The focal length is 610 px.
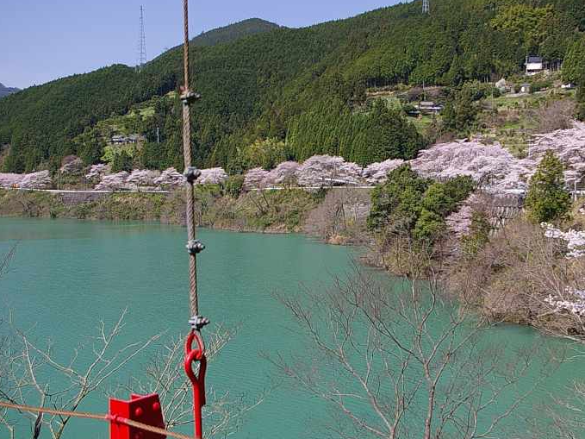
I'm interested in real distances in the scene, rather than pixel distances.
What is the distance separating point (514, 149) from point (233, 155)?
1712 centimetres

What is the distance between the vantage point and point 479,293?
1138cm

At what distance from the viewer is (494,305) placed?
10.6 m

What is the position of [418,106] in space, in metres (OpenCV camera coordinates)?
(7.10, -6.35, 33.75)

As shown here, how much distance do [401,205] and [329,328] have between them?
664cm

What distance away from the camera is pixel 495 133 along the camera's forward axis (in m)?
25.7

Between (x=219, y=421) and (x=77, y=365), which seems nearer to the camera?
(x=219, y=421)

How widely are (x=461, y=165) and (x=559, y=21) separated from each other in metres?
24.2

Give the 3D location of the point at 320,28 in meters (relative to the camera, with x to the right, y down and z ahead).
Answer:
(2.66, -17.92, 56.91)

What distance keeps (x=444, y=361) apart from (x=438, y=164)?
1847 centimetres

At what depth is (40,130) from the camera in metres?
47.5

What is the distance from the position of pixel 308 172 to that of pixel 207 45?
1594 inches

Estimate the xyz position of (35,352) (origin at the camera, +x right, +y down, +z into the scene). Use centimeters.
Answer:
(-384, 199, 962)

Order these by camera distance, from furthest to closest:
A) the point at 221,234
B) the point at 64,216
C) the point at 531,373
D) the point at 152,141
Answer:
the point at 152,141, the point at 64,216, the point at 221,234, the point at 531,373

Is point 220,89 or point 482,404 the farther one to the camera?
point 220,89

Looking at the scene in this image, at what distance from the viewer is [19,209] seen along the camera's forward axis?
3868 centimetres

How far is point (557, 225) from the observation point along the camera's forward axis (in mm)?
12307

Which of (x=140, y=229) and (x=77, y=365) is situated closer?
(x=77, y=365)

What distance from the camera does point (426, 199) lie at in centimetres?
1510

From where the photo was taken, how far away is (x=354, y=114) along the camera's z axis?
107 feet

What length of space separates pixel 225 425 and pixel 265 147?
27500 millimetres

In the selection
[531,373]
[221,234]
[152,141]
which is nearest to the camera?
[531,373]

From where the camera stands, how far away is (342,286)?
973 cm
